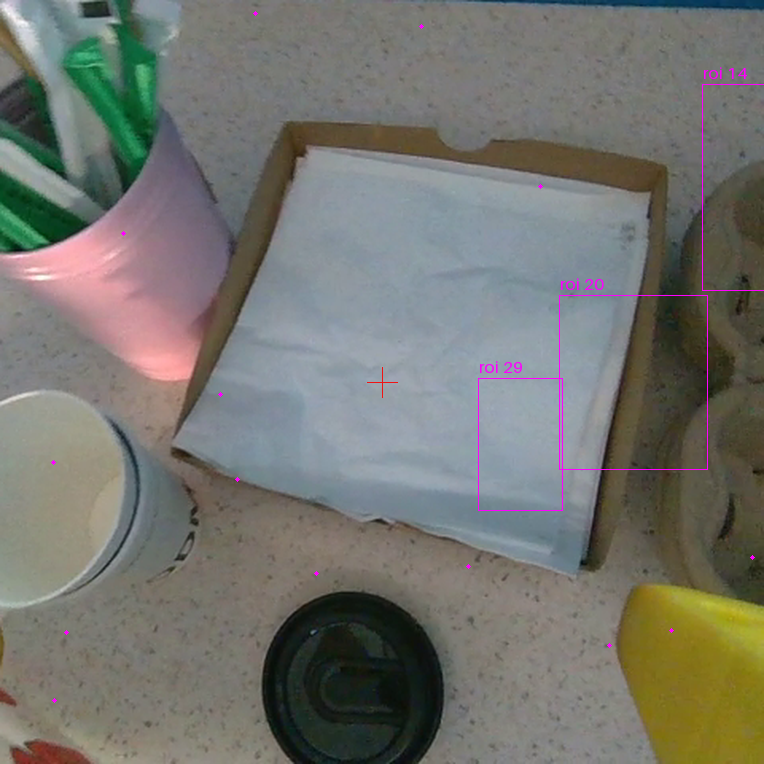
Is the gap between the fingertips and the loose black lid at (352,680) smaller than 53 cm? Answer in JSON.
{"value": true}
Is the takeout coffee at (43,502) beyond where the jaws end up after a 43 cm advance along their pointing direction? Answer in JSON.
{"value": false}
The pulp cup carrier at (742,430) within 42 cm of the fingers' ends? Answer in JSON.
{"value": true}
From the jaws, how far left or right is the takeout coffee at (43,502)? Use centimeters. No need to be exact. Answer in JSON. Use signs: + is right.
{"right_cm": -13}
